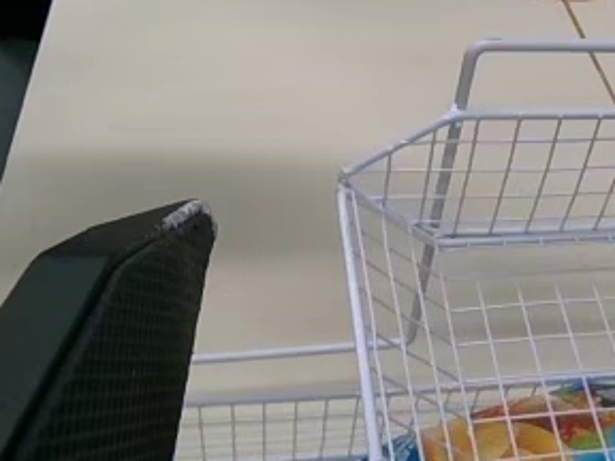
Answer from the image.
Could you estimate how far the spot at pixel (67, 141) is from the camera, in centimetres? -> It's 51 cm away.
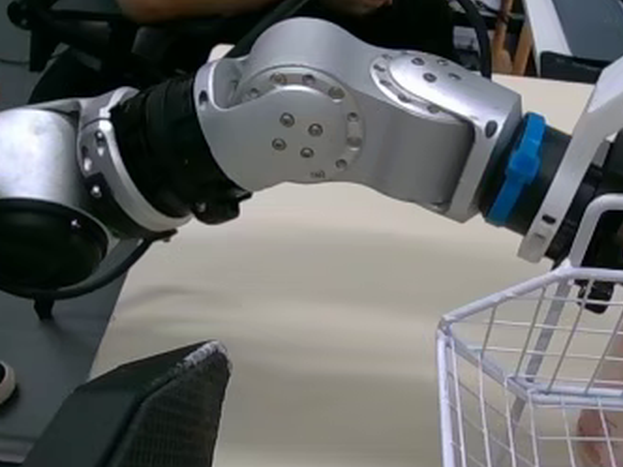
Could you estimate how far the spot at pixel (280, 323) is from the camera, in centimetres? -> It's 44 cm away.
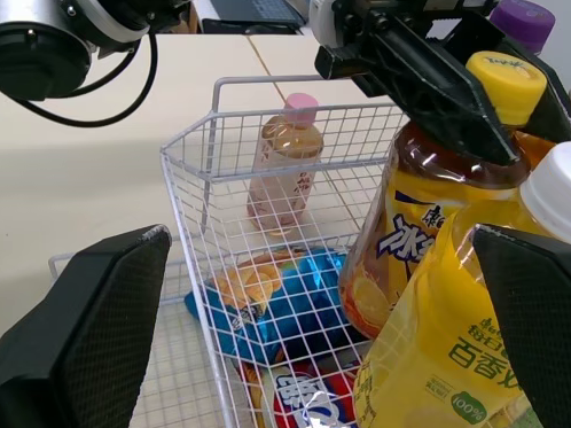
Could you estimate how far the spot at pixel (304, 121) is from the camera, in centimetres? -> It's 39 cm away.
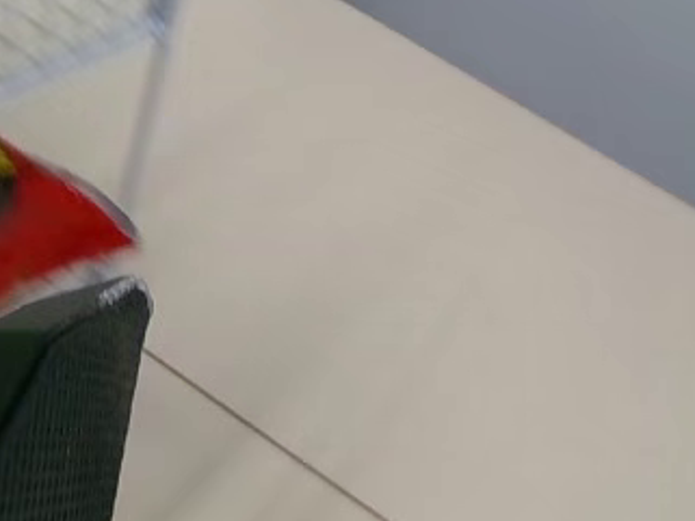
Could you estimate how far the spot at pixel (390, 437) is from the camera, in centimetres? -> It's 38 cm away.
